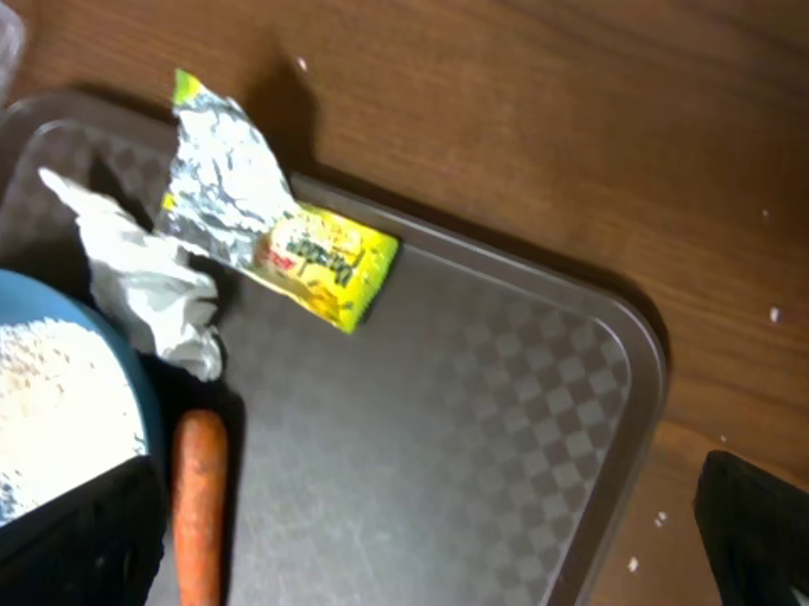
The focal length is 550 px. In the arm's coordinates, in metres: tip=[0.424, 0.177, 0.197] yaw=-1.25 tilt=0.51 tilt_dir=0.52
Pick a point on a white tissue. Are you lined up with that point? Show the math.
White tissue: pixel (155, 295)
Going straight down, the gripper lands at: (460, 393)
Gap right in the image ≈ -0.159 m
Gap up in the image ≈ 0.051 m
Image right, in the arm's axes = (cos(yaw), sin(yaw)) = (cos(-1.25), sin(-1.25)) = (0.315, -0.949)
Image up, in the arm's axes = (-sin(yaw), cos(yaw)) = (0.949, 0.315)
Move = gap right × image right + gap up × image up = -0.159 × (0.315, -0.949) + 0.051 × (0.949, 0.315) = (-0.002, 0.167) m
Target = tip + move = (0.424, 0.177) + (-0.002, 0.167) = (0.422, 0.344) m
Distance to move = √((-0.002)² + 0.167²) = 0.167 m
Lined up (within 0.02 m)? 0.167 ≥ 0.02, so no
